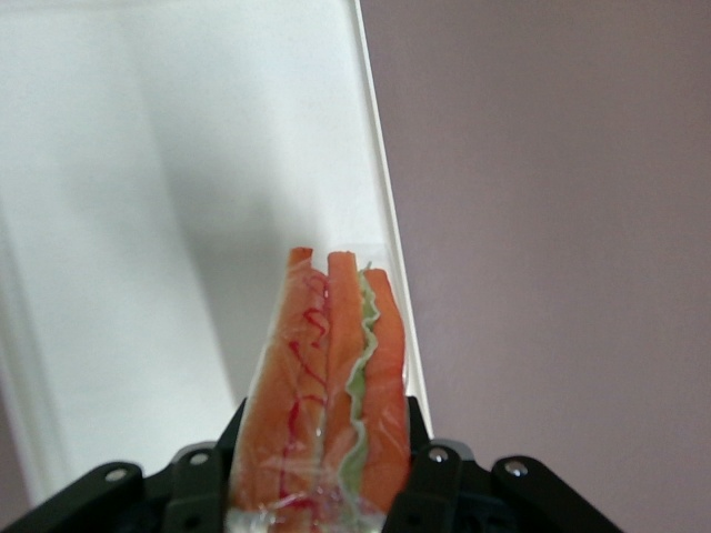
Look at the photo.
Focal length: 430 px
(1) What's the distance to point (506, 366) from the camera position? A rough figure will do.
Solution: approximately 0.33 metres
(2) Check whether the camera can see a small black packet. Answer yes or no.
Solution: no
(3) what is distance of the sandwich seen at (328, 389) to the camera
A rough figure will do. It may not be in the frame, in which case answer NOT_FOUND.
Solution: approximately 0.13 metres
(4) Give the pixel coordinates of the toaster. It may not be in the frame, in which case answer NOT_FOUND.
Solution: NOT_FOUND
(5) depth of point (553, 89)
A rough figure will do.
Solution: approximately 0.32 metres
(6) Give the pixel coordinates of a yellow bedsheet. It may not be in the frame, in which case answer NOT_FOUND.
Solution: NOT_FOUND
